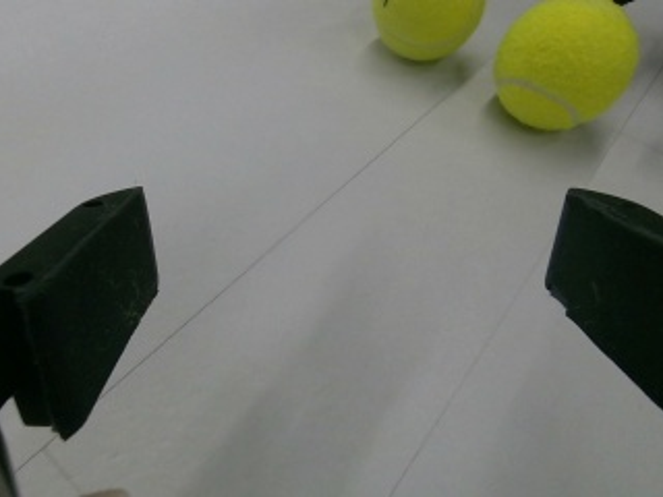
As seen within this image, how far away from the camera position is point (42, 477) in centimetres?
13.4

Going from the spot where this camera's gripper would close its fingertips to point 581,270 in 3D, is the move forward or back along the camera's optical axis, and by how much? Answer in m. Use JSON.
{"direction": "back", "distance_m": 0.026}

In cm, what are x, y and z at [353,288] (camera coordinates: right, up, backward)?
(0.9, -1.6, -18.3)

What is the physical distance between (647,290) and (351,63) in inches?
9.62

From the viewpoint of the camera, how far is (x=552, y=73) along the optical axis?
0.216 m

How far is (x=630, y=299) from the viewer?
0.248 feet

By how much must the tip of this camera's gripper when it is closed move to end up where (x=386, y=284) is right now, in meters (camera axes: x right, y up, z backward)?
(0.015, -0.013, -0.075)

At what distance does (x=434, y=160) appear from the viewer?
9.26 inches

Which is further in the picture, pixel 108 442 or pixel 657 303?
pixel 108 442

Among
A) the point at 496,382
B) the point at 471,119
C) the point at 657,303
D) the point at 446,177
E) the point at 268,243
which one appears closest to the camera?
the point at 657,303

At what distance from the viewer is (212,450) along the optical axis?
142 mm

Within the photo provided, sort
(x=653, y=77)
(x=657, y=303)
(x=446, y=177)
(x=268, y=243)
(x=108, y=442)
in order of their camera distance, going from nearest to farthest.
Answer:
(x=657, y=303) → (x=108, y=442) → (x=268, y=243) → (x=446, y=177) → (x=653, y=77)

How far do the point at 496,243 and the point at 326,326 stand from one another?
0.296 feet

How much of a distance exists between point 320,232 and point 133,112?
0.124 meters

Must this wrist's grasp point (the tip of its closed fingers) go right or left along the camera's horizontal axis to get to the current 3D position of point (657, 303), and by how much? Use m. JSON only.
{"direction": "right", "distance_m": 0.043}

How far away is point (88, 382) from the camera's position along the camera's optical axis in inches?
2.78

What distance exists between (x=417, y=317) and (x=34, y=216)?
0.167 meters

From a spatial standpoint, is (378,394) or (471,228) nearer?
(378,394)

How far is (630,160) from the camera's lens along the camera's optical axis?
253mm

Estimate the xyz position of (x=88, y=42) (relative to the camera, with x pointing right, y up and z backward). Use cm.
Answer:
(-14.8, 12.5, -26.8)

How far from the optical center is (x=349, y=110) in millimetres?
251

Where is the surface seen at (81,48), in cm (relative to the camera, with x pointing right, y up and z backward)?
(-14.9, 12.0, -26.4)

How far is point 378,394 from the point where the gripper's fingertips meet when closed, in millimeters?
69

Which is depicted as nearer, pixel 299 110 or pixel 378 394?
pixel 378 394

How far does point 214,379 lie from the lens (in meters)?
0.155

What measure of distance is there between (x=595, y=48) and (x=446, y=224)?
10.7cm

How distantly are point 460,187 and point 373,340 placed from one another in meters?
0.098
